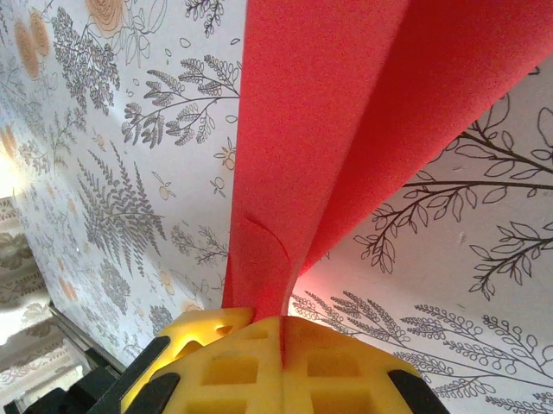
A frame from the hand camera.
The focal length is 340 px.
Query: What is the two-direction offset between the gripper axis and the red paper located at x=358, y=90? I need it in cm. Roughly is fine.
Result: 2 centimeters right, 6 centimeters up.
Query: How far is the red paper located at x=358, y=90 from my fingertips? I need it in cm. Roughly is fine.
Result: 7 centimeters.
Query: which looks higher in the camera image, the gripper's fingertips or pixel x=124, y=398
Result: The gripper's fingertips.
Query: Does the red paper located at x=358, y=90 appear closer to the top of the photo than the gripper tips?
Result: Yes.
